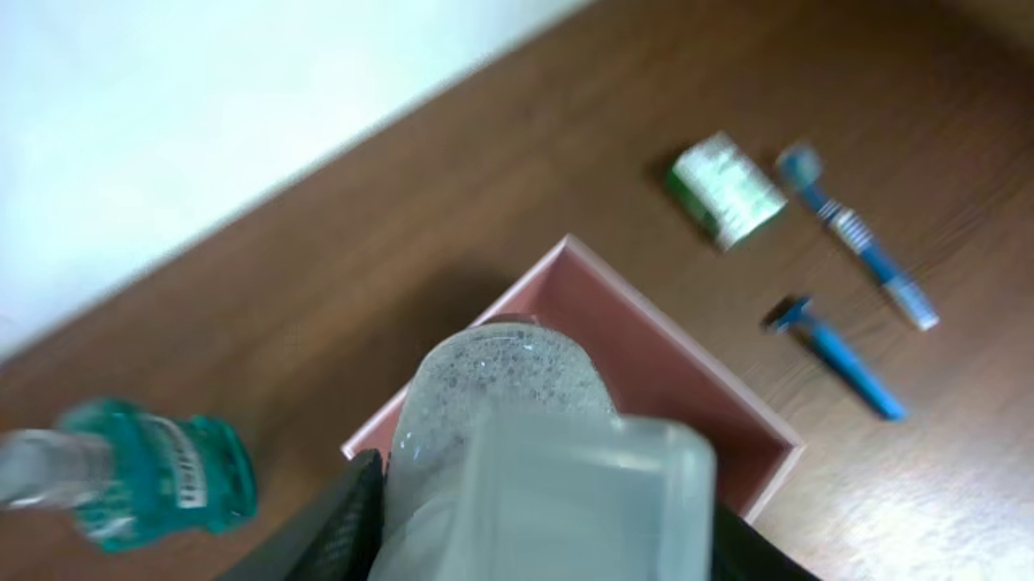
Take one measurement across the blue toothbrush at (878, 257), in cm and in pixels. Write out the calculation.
Actual size ~ 19.1 cm
Edge pixels: (787, 151), (935, 324)
Size in the image = sqrt((935 - 787)**2 + (324 - 151)**2) = 228 px
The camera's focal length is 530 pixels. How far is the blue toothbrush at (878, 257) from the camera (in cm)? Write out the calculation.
Distance = focal length * actual size / size in the image = 530 * 19.1 / 228 = 44.4 cm
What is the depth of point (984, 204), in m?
0.476
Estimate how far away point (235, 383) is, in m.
0.402
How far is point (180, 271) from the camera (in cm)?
43.2
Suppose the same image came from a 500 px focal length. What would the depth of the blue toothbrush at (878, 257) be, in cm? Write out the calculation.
Distance = focal length * actual size / size in the image = 500 * 19.1 / 228 = 41.9 cm
